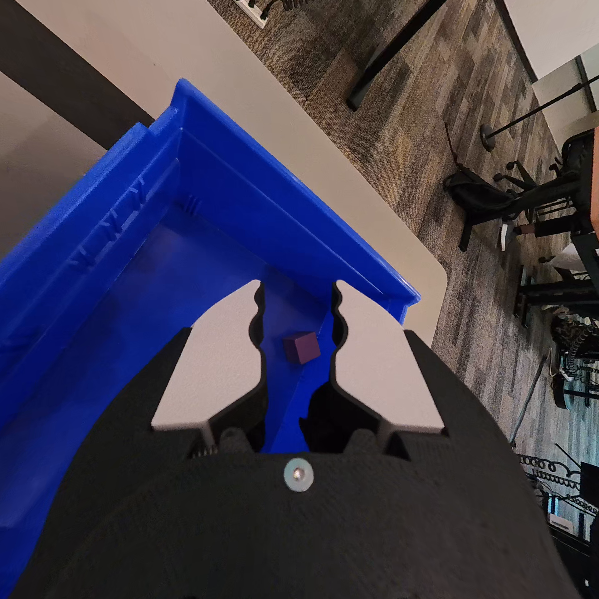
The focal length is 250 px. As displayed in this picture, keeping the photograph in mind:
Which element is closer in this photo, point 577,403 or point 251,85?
point 251,85

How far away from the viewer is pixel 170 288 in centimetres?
20.4

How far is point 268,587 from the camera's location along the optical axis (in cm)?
3.7

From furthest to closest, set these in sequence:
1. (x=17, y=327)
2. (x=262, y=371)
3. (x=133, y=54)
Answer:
(x=133, y=54)
(x=17, y=327)
(x=262, y=371)

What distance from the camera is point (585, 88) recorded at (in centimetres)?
336.2

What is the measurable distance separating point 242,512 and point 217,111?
16.5cm

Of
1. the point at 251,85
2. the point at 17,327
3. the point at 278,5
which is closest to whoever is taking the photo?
the point at 17,327

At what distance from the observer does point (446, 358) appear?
169.9 centimetres

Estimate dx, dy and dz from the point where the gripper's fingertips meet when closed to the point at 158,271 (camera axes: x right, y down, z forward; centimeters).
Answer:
(-11.1, -1.4, 5.6)

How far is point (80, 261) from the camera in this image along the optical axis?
0.408 ft

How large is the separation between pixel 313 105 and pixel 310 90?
0.242 ft

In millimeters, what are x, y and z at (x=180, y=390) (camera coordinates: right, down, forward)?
(-33, 25, 70)

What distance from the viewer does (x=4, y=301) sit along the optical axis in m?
0.092

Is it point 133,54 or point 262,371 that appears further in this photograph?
point 133,54

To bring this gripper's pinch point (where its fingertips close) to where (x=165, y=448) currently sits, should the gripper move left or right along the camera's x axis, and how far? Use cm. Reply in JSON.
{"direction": "left", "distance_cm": 3.0}

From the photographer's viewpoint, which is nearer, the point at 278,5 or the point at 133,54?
the point at 133,54

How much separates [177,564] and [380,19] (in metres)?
2.451

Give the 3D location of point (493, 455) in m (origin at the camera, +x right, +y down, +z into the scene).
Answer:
(0.044, 0.035, 0.057)

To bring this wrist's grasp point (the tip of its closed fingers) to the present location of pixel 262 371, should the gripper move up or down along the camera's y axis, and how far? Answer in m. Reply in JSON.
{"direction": "down", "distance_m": 0.030}

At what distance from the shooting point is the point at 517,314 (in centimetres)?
231.8

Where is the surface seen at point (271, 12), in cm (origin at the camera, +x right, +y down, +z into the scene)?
(-12.8, -132.7, 116.2)

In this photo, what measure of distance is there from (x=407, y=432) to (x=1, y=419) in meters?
0.212

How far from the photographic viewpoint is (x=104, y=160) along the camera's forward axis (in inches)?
4.12

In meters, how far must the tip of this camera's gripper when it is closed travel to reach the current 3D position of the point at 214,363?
0.076

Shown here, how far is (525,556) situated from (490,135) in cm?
312.5

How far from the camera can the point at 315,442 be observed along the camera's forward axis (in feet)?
0.641

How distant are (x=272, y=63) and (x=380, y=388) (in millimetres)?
1540
